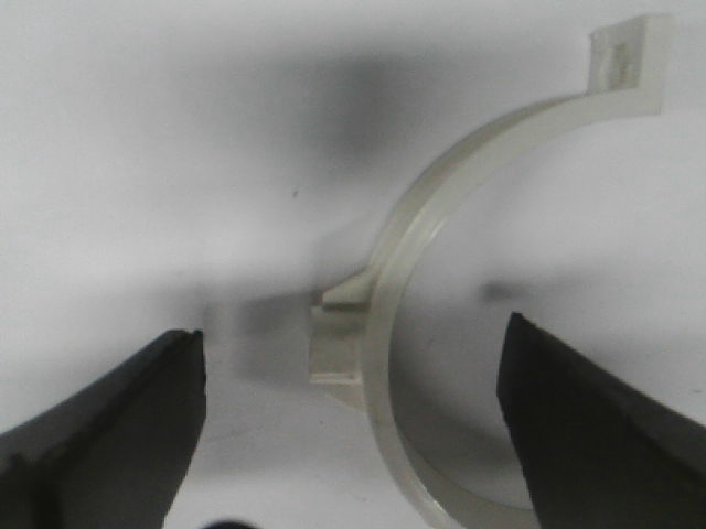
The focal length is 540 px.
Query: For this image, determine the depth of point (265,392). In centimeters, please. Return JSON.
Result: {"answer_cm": 14.0}
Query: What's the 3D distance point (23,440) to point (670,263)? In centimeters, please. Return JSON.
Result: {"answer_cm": 14.5}
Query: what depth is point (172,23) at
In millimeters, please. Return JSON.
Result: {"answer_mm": 123}
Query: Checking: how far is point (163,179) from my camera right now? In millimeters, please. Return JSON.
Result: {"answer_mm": 128}
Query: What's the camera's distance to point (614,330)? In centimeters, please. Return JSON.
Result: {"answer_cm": 14.6}
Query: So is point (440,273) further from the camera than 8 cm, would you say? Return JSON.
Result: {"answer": true}
